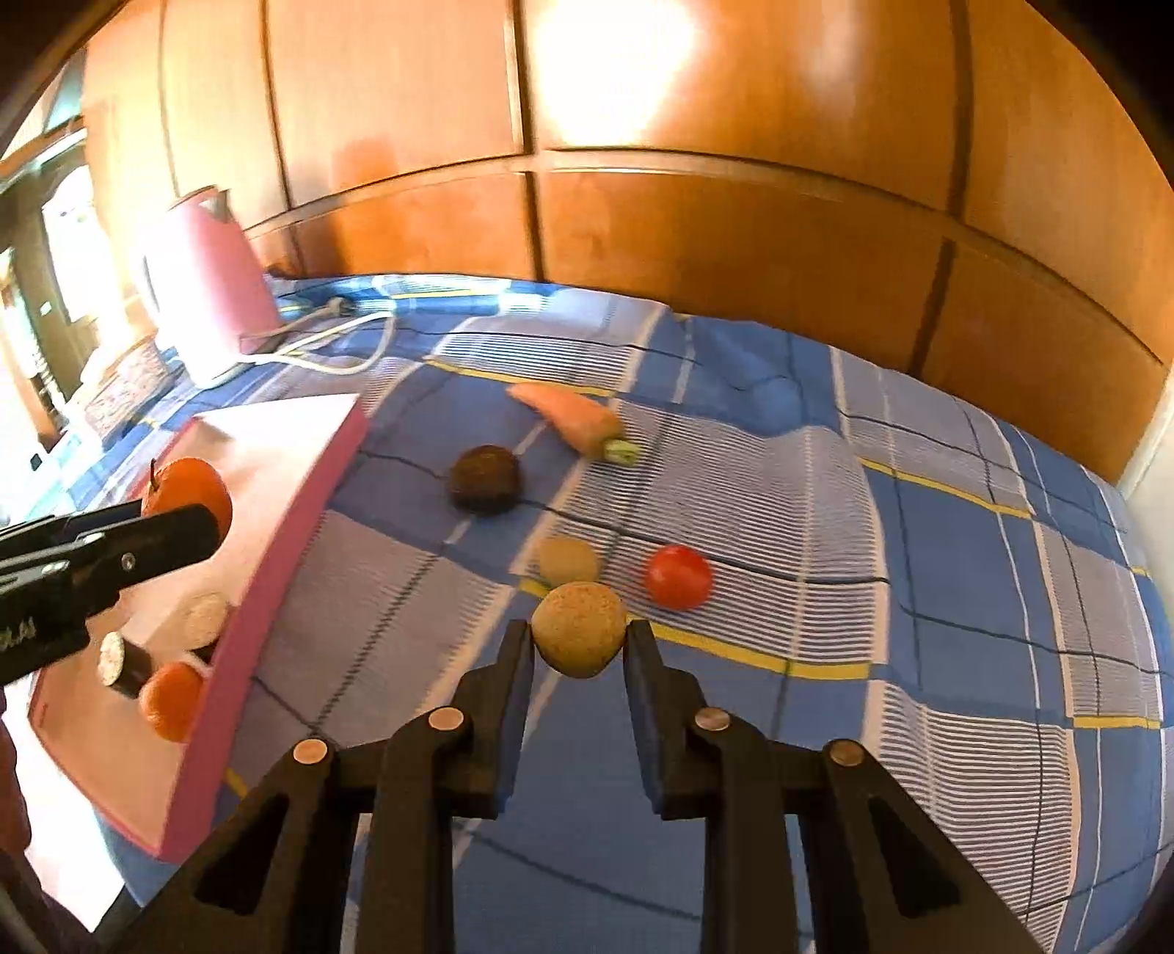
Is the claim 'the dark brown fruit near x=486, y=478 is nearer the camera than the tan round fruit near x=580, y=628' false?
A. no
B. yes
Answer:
B
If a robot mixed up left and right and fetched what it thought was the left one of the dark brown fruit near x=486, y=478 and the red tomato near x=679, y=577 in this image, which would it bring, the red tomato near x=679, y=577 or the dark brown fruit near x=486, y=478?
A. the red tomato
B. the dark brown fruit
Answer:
A
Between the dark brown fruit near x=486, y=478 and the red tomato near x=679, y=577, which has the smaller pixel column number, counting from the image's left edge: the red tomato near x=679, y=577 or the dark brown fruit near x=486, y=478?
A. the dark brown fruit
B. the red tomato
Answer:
A
